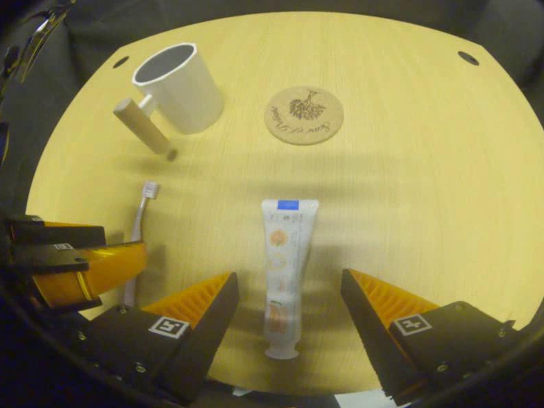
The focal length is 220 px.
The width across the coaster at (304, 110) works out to 9 centimetres.
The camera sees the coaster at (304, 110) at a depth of 24 centimetres.
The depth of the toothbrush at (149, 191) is 20 centimetres.
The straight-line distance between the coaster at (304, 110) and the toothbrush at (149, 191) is 20 centimetres.
